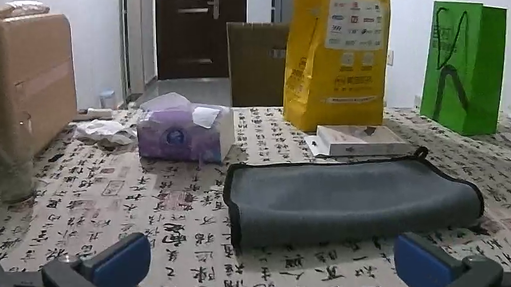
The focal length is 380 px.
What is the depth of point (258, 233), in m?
0.362
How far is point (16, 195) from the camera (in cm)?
42.4
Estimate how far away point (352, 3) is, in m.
0.622
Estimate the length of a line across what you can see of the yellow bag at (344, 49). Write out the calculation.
Real size ≈ 19.7 cm
Opposite edges: (287, 45), (387, 53)
Apparent size = √((387 - 287)² + (53 - 45)²) = 100 px
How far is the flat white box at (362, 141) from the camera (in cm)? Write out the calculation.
Real size ≈ 14.6 cm
Opposite edges: (316, 141), (403, 141)
Apparent size = 403 - 316 = 87 px
Depth = focal length × real size / apparent size = 380 × 14.6 / 87 = 63.8 cm
